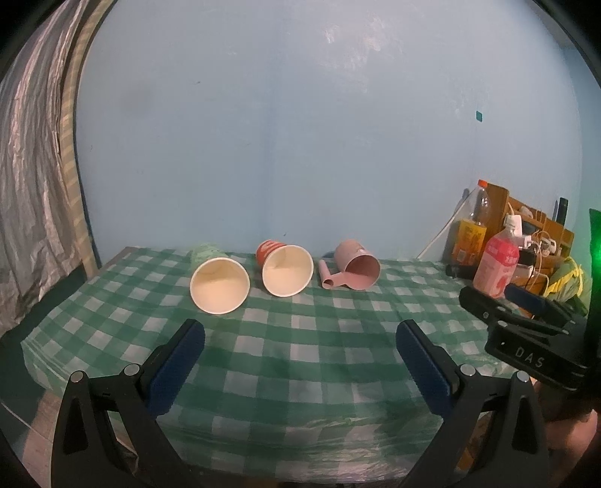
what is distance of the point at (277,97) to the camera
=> 40.1 cm from the camera.
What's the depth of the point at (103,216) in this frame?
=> It's 44.2 cm away.
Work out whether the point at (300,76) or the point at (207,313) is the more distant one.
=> I'd go with the point at (300,76).
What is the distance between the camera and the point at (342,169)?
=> That's 48.1 cm.
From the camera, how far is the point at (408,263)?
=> It's about 56.8 cm away.
